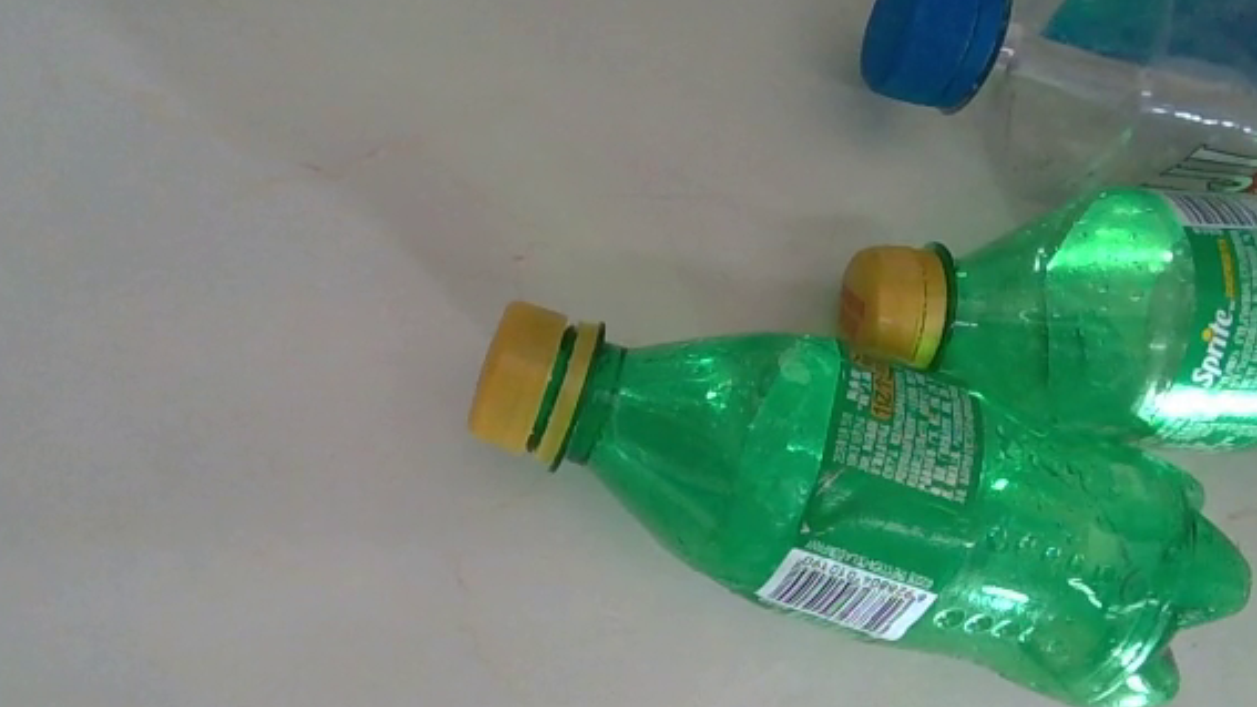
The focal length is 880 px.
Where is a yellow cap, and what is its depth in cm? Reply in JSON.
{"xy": [894, 284], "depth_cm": 19.3}
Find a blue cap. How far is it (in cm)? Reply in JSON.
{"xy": [938, 23], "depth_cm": 19.3}
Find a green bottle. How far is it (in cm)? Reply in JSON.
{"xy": [854, 495], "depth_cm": 15.9}
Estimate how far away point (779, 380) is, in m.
0.164
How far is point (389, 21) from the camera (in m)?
0.209
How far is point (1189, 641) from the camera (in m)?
0.236
